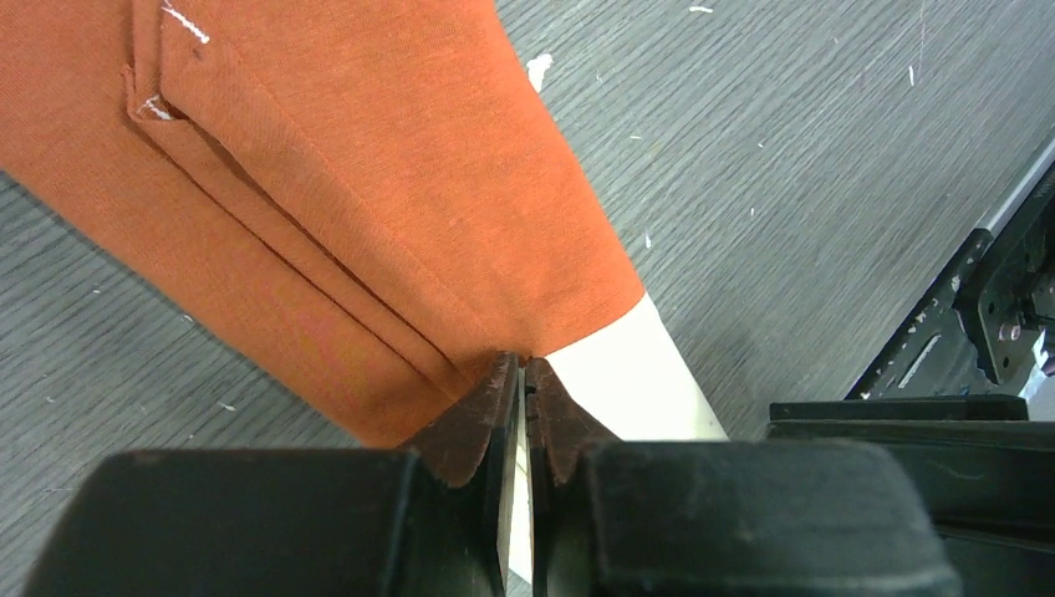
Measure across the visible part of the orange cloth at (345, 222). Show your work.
Real size ≈ 12.1 cm
Endpoints: (71, 222), (606, 222)
Size in pixels = 606 − 71 = 535 px
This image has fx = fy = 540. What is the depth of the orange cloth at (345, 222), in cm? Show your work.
Depth = focal length × real size / size in pixels = 540 × 12.1 / 535 = 12.2 cm
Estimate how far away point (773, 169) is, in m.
0.197
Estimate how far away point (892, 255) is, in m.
0.242
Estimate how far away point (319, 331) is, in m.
0.123
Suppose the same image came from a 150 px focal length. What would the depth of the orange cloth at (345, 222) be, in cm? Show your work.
Depth = focal length × real size / size in pixels = 150 × 12.1 / 535 = 3.4 cm
